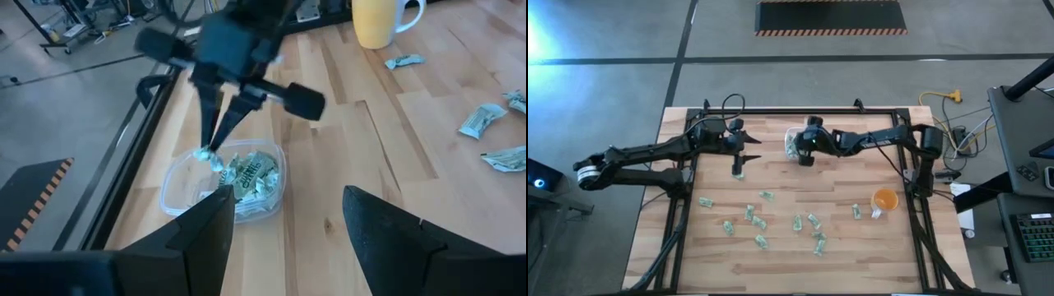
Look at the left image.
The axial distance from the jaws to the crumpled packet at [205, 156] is 0.160 metres.
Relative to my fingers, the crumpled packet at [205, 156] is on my left.
